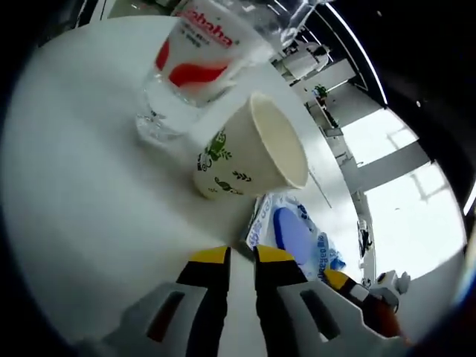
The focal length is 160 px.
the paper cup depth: 3.3 inches
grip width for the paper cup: 2.2 inches
